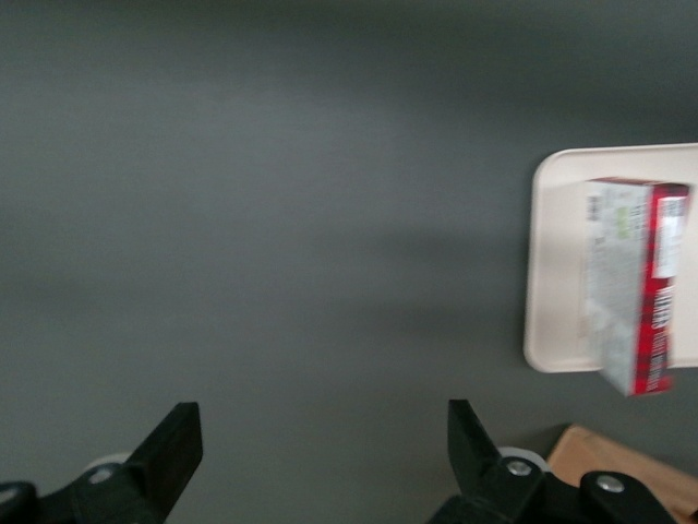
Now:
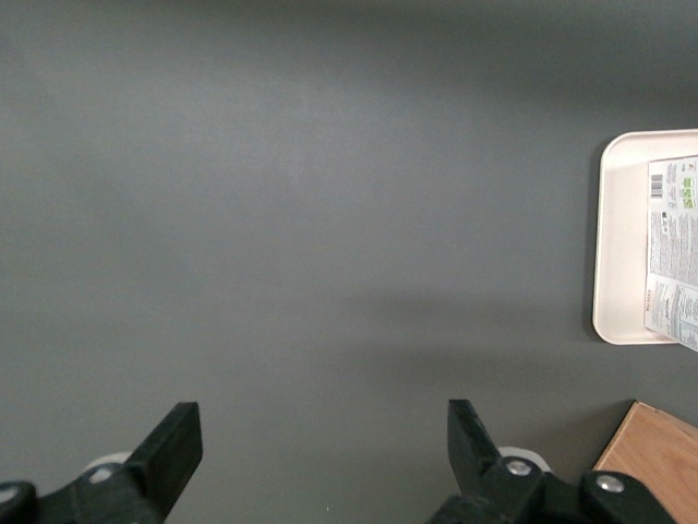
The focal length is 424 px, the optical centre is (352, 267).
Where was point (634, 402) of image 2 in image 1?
[567, 426]
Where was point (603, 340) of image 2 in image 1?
[535, 366]
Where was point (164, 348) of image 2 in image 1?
[71, 378]
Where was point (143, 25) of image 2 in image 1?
[4, 15]
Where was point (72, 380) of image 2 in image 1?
out of view
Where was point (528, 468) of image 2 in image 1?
on the gripper
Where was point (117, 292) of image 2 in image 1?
[12, 319]
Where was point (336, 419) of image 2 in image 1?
[259, 447]
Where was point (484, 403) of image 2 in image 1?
[413, 429]
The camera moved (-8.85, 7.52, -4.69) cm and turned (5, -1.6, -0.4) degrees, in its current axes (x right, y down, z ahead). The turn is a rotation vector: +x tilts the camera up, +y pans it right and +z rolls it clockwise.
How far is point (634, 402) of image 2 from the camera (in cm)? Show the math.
Same point in image 1: (567, 426)
Lens distortion: small
With the camera's turn undone = (567, 426) rotated by (-5, 1.6, 0.4) degrees = (589, 474)
Shift in y = 474 - 402 = 72 px
Pixels from centre = 474 - 267 = 207 px
Depth = (focal length * move down - pixels from centre * move ahead) / shift = (424 * 7.52 - 207 * (-4.69)) / 72 = (3188.48 - (-970.83)) / 72 = 4159.31 / 72 = 57.8 cm
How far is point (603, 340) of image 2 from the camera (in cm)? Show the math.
Same point in image 1: (535, 366)
Lens distortion: small
With the camera's turn undone = (535, 366) rotated by (-5, 1.6, 0.4) degrees = (553, 409)
Shift in y = 409 - 340 = 69 px
Pixels from centre = 409 - 267 = 142 px
Depth = (focal length * move down - pixels from centre * move ahead) / shift = (424 * 7.52 - 142 * (-4.69)) / 69 = (3188.48 - (-665.98)) / 69 = 3854.46 / 69 = 55.9 cm
